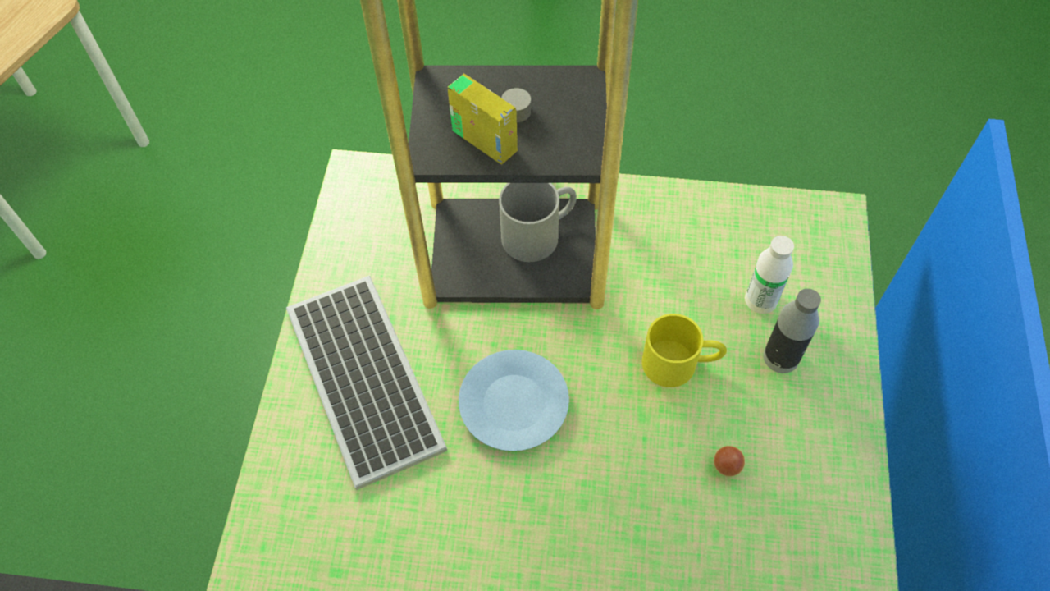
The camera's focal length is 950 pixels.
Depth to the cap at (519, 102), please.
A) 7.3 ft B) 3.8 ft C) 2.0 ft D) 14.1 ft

B

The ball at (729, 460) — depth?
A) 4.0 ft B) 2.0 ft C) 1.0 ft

A

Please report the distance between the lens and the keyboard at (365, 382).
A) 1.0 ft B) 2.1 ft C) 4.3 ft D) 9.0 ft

C

